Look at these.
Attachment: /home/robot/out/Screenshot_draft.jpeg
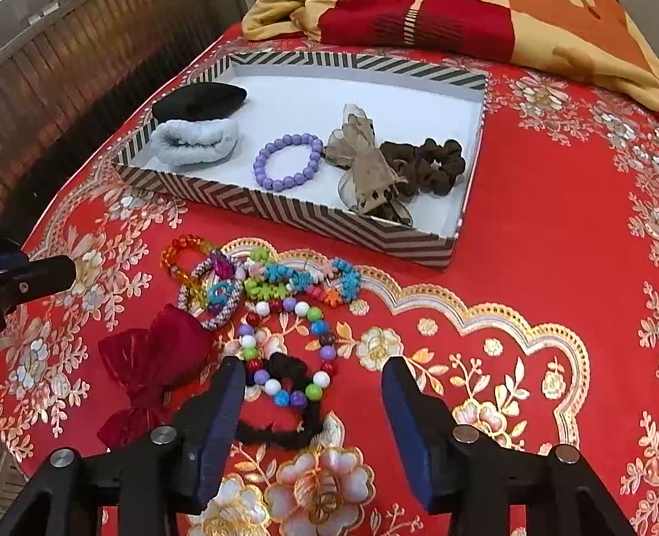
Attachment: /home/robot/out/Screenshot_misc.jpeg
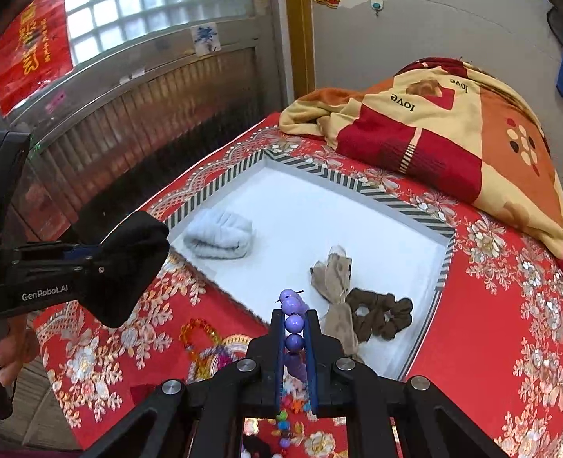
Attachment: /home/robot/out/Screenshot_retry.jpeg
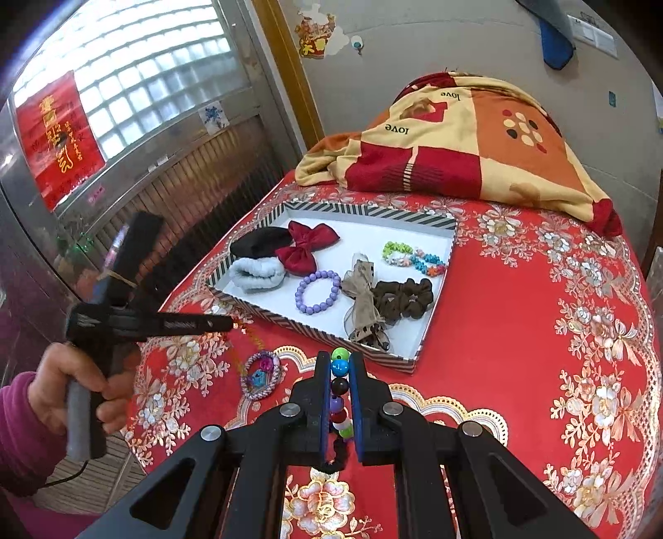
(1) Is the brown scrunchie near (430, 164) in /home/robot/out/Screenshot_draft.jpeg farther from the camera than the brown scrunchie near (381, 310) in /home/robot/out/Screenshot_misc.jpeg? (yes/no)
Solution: yes
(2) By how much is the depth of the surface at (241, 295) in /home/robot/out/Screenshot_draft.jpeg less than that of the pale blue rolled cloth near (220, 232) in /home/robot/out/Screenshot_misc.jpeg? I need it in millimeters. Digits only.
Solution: 39
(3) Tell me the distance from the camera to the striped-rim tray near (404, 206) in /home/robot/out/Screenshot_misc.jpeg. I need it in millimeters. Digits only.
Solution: 294
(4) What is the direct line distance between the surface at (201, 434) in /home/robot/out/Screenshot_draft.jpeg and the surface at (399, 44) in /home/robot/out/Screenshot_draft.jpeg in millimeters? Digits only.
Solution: 499
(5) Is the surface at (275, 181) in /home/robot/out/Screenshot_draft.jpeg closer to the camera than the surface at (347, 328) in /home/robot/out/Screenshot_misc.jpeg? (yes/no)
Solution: no
